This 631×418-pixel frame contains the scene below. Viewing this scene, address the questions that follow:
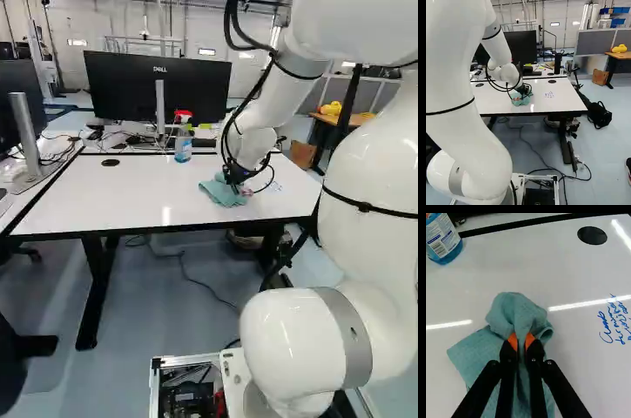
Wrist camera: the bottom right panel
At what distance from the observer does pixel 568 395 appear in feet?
0.290

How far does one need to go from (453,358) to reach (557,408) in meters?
0.200

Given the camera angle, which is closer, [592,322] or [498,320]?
[498,320]

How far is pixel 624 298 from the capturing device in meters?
0.252

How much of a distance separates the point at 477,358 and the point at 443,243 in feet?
1.026

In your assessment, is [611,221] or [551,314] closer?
[551,314]

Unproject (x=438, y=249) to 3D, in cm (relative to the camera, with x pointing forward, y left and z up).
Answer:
(25.1, 23.9, 17.6)

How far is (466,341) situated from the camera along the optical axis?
0.592 feet

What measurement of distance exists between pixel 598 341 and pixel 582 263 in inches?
8.23

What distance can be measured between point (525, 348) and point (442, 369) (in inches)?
7.50

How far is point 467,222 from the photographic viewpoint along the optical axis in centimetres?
35.5

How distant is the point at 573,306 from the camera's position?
24.3 centimetres

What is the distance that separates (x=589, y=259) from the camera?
29.7 centimetres

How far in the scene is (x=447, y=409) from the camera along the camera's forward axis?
0.160m

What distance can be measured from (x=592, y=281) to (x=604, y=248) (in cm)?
13.1

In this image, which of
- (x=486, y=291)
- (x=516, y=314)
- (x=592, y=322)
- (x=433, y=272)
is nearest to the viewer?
(x=516, y=314)

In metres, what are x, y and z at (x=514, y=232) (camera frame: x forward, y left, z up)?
(0.340, 0.047, 0.274)

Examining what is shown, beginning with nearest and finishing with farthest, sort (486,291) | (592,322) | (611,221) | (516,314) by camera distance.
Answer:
(516,314)
(592,322)
(486,291)
(611,221)

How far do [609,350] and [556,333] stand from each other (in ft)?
0.349

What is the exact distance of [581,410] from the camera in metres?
0.078

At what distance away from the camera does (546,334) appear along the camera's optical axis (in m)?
0.165

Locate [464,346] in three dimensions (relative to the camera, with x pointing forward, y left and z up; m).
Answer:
(0.177, 0.119, -0.056)

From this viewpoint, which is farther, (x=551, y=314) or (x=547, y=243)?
(x=547, y=243)
